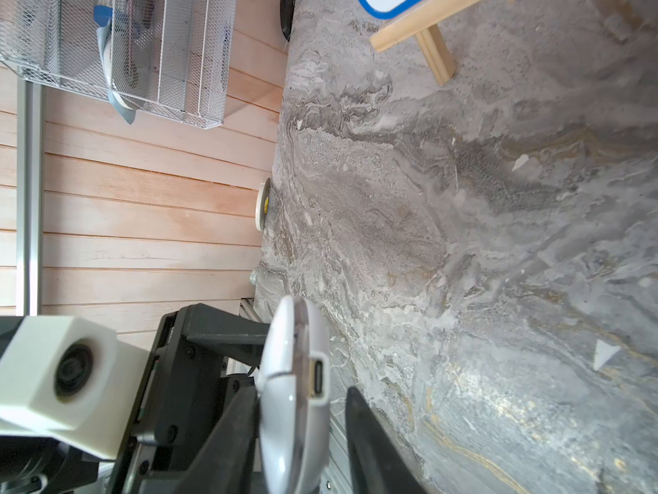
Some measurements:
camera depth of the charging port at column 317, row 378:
8 centimetres
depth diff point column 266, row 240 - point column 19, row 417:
54 centimetres
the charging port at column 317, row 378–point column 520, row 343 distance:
21 centimetres
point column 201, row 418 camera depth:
15 centimetres
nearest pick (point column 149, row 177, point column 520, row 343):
Point column 520, row 343
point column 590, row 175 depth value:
20 centimetres
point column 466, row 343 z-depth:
26 centimetres
